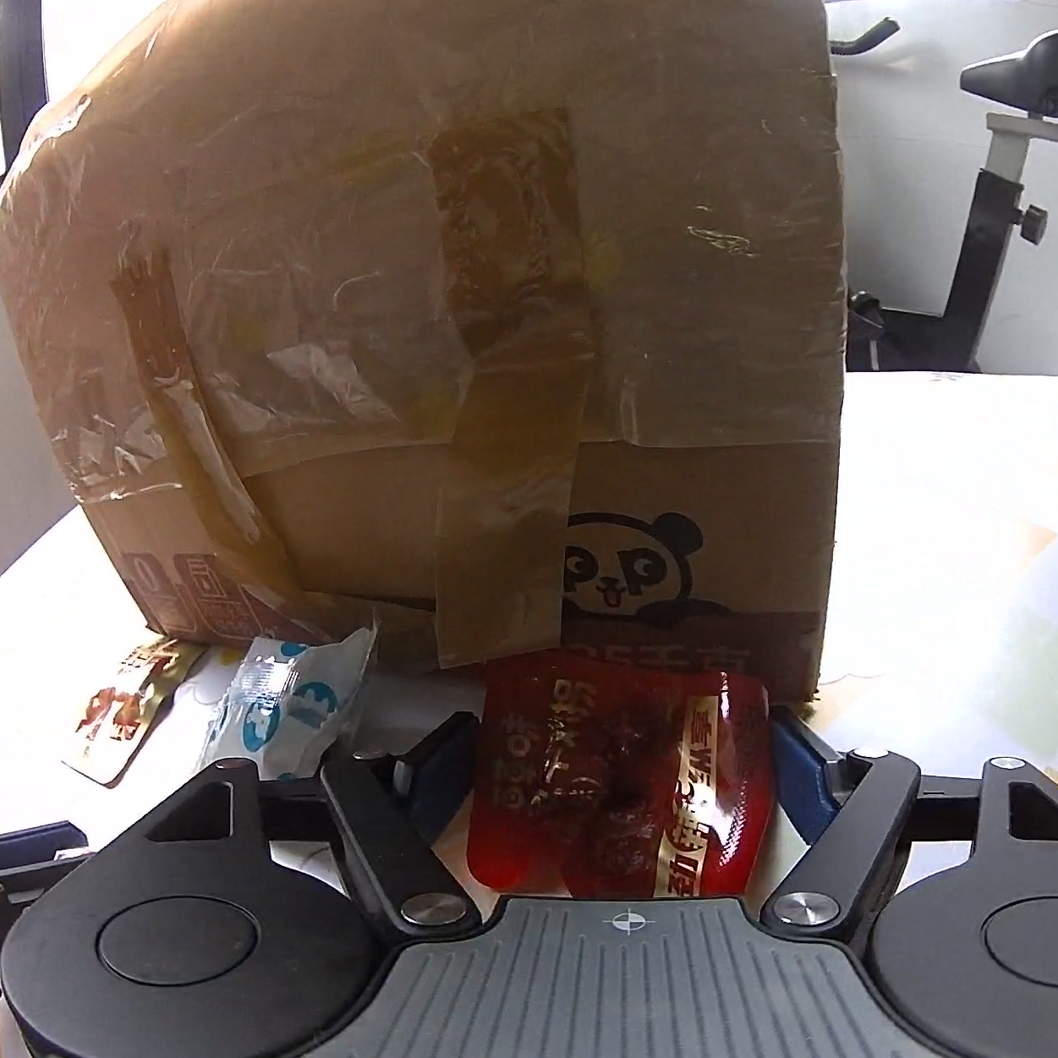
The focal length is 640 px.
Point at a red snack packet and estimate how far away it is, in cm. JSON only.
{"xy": [619, 781], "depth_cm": 12.2}
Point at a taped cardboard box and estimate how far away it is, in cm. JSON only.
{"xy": [436, 310], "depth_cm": 11.9}
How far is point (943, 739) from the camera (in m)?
0.159
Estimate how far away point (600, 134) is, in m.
0.094
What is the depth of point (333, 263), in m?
0.115
